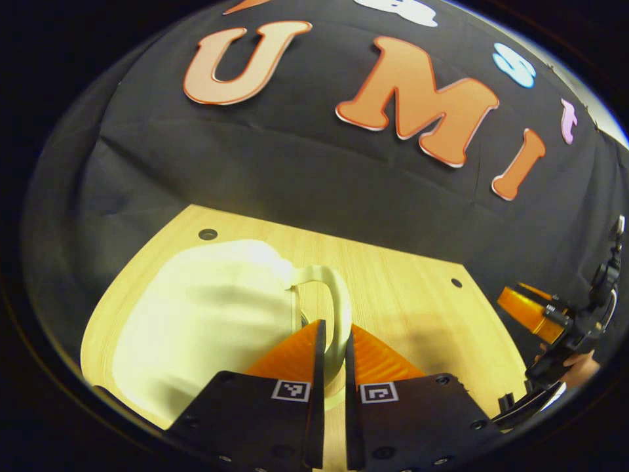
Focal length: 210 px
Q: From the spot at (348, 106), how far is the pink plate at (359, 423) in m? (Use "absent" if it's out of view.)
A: absent
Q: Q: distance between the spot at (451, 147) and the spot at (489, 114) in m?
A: 0.180 m
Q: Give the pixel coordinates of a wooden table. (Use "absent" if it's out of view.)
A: (402, 295)
